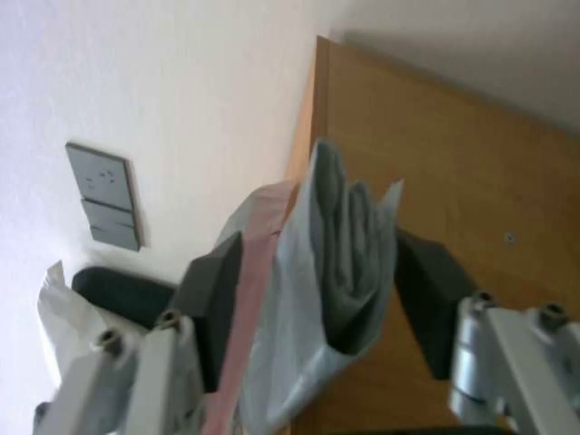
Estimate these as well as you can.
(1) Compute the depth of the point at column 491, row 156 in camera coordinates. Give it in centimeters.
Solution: About 27.3 centimeters
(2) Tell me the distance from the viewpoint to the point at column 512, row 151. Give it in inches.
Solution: About 11.3 inches
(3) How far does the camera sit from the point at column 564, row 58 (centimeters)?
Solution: About 30.7 centimeters
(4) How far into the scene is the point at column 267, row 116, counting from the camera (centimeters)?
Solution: About 38.0 centimeters
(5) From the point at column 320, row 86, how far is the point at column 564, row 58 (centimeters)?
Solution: About 26.9 centimeters
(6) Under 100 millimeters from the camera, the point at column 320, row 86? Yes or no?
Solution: No
